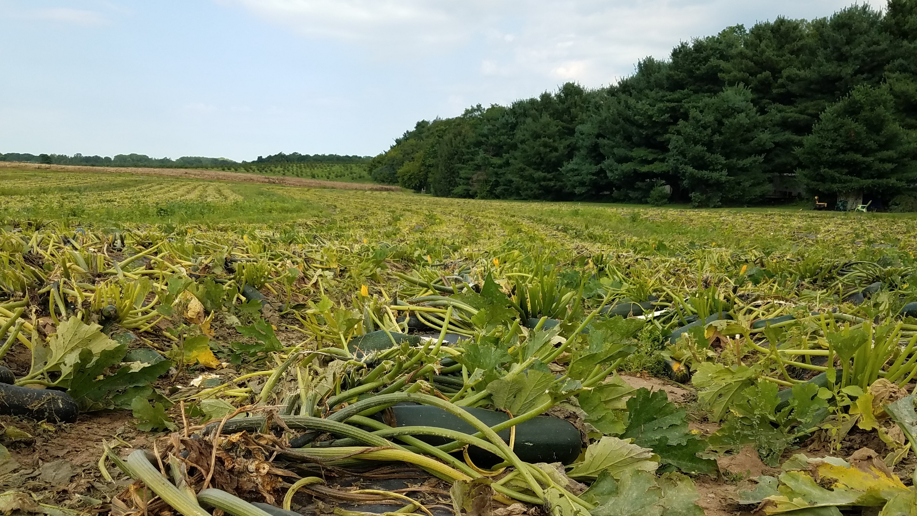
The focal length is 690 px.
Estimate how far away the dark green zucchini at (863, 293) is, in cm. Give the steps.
Edges: (844, 300), (882, 283)
Physical size ~ 27.7 cm
Apparent size = sqrt((882 - 844)**2 + (300 - 283)**2) = 42 px
Depth = focal length * physical size / apparent size = 690 * 27.7 / 42 = 455.1 cm
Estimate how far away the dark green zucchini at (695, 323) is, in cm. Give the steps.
Edges: (668, 341), (730, 315)
Physical size ~ 36.1 cm
Apparent size = sqrt((730 - 668)**2 + (341 - 315)**2) = 67 px
Depth = focal length * physical size / apparent size = 690 * 36.1 / 67 = 371.8 cm
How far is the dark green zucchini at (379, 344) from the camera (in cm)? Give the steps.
Edges: (349, 351), (418, 336)
Physical size ~ 25.0 cm
Apparent size = sqrt((418 - 349)**2 + (351 - 336)**2) = 71 px
Depth = focal length * physical size / apparent size = 690 * 25.0 / 71 = 243.0 cm
